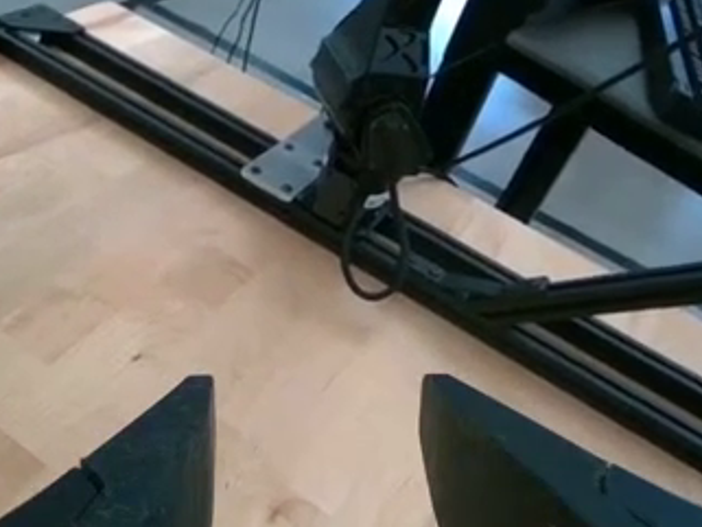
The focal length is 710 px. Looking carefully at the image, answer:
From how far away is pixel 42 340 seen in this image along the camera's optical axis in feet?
1.38

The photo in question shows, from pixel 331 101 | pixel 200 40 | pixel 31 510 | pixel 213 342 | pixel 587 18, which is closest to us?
pixel 31 510

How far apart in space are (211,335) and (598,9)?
2.594 ft

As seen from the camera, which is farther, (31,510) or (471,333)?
(471,333)

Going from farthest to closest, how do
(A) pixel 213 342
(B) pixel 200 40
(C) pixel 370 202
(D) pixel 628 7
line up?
(B) pixel 200 40 → (D) pixel 628 7 → (C) pixel 370 202 → (A) pixel 213 342

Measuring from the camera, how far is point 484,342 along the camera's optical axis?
555 millimetres

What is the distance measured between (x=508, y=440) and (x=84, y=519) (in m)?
0.05

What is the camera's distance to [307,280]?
1.781ft

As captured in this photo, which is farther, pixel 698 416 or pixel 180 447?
pixel 698 416

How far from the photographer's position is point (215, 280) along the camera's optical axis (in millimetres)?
510

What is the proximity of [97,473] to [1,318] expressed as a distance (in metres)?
0.40

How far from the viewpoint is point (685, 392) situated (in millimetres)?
560

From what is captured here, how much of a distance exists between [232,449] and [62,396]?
106 mm

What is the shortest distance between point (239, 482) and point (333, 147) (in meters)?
0.28

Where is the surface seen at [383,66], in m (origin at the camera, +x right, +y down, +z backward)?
(0.020, -0.133, -0.490)

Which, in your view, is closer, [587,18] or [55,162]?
[55,162]

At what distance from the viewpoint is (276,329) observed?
49.7 cm

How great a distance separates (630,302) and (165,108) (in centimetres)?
42.1

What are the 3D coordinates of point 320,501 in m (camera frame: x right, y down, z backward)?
(-0.019, 0.137, -0.406)

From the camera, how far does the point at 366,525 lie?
40.5 cm

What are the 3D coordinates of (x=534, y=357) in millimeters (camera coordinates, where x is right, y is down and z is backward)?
(133, 70, -546)

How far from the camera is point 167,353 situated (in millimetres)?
447

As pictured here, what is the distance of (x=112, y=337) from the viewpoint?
0.44 metres
